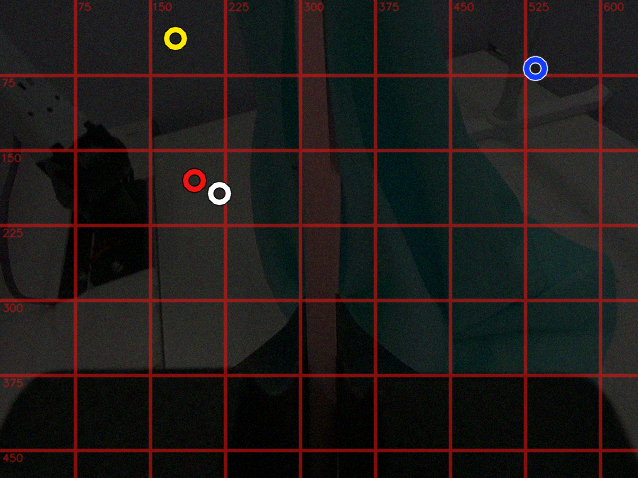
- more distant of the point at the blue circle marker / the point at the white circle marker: the point at the blue circle marker
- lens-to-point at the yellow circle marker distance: 66.9cm
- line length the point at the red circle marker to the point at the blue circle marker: 68.0cm
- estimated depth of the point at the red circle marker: 62.4cm
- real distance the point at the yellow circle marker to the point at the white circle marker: 30.4cm
